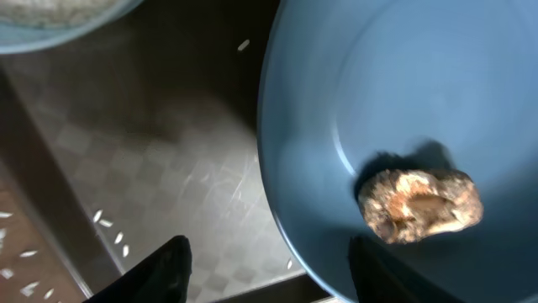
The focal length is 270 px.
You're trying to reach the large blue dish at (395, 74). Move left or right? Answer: Right, no doubt.
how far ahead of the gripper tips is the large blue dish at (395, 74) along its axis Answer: 6.8 cm from the fingertips.
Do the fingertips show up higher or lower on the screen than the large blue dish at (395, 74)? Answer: The fingertips are lower in the photo.
